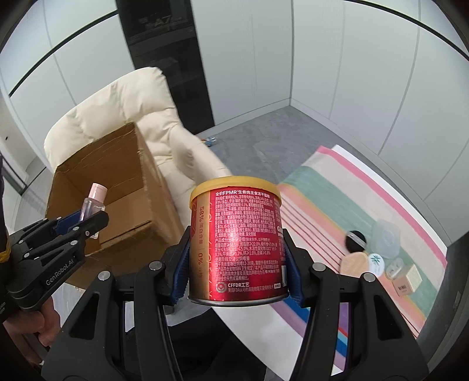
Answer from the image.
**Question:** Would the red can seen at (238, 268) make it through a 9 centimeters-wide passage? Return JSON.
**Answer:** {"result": true}

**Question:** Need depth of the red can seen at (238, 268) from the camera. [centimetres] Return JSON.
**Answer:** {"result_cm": 7.2}

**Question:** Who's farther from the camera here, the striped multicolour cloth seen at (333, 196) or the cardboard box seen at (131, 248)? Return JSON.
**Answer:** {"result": "striped multicolour cloth"}

